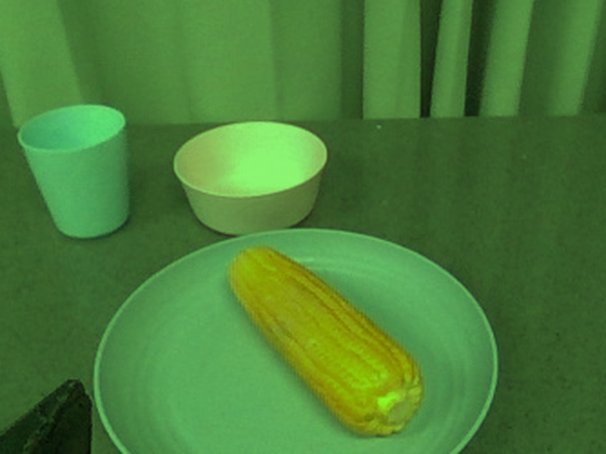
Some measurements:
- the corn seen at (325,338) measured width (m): 0.048
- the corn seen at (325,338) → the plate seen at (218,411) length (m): 0.073
